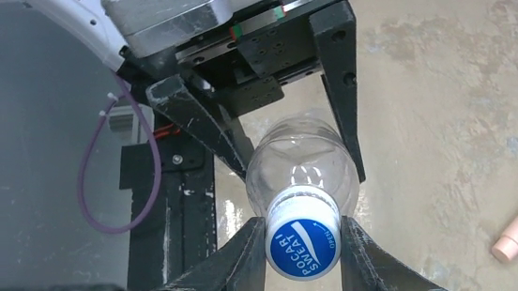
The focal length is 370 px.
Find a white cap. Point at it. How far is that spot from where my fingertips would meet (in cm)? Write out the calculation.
Where the fingertips would meet: at (304, 224), depth ≈ 14.9 cm
White cap: at (303, 216), depth ≈ 13.4 cm
Ahead = object depth - fingertip depth = 13.4 - 14.9 = -1.5 cm
Right of the fingertips ≈ 0.0 cm
Down from the fingertips ≈ -0.5 cm
Distance = √(ahead² + right² + down²) = √((-1.5)² + 0.0² + (-0.5)²) = 1.6 cm
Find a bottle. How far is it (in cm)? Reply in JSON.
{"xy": [301, 176], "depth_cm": 17.9}
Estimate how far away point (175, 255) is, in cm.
46.2
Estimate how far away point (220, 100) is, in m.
0.24
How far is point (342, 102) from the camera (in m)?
0.22
